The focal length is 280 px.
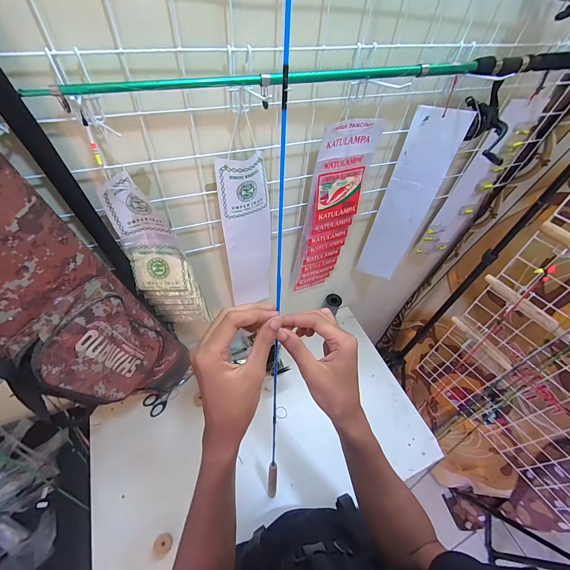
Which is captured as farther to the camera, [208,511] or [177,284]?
[177,284]

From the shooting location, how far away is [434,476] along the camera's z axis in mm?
1238

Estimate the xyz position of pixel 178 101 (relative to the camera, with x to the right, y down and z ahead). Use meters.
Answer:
(-0.134, -0.230, 0.352)

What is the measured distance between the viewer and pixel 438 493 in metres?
1.23

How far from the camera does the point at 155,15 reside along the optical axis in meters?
0.29

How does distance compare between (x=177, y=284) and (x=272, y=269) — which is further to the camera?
(x=272, y=269)

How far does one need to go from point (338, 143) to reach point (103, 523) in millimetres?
893

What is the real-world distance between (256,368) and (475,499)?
1429 mm

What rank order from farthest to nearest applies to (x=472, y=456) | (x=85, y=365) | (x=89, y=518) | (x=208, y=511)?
(x=472, y=456), (x=89, y=518), (x=85, y=365), (x=208, y=511)

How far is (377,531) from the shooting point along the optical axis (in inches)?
13.00

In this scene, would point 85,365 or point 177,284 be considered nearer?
point 85,365

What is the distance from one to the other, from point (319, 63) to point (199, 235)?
318 millimetres

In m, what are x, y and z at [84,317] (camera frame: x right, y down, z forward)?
(-0.271, 0.045, 0.380)

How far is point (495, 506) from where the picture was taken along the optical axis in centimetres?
108.0

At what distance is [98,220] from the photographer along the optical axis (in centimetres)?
40.1

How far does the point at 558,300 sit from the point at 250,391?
74.3 cm

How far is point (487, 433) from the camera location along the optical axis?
963 mm

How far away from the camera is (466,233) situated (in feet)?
2.85

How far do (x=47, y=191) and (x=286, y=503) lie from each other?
0.74 m

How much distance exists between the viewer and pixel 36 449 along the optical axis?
0.66 m

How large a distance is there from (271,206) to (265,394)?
52.0 centimetres

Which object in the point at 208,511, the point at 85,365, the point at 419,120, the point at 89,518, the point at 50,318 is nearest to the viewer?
the point at 208,511

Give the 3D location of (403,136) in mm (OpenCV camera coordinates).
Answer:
(216, -273, 513)
